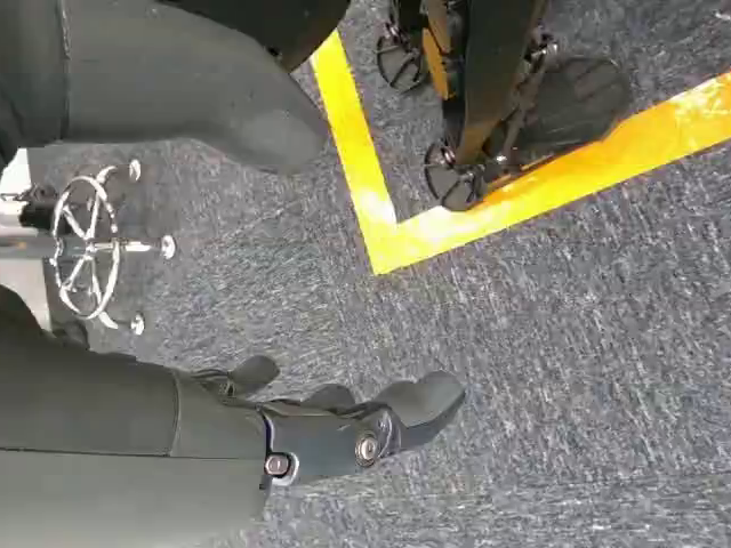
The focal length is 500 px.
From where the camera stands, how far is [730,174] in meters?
0.444

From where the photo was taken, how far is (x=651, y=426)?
1.559 feet

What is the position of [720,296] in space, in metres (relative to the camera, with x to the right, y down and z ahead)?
(0.306, 0.019, 0.448)

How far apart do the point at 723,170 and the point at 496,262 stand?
21.2cm

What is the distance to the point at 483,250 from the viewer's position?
56.5cm

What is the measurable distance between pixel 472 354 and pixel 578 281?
13.9 centimetres

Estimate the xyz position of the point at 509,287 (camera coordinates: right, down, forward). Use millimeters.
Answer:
(155, 14, 548)

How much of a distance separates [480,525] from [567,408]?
0.174 metres

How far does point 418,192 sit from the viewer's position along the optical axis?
60.9 centimetres

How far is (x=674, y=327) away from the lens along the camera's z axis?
0.466m

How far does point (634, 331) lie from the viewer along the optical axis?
1.584 ft

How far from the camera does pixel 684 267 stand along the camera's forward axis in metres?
0.462

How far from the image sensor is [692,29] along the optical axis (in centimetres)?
45.7

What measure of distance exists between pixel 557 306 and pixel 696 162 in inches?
6.89

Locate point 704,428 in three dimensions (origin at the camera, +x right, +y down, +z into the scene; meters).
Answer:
(0.297, 0.136, 0.454)

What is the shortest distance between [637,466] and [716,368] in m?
0.115

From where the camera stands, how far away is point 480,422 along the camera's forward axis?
0.565m

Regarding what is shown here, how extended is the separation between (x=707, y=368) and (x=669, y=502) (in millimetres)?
129
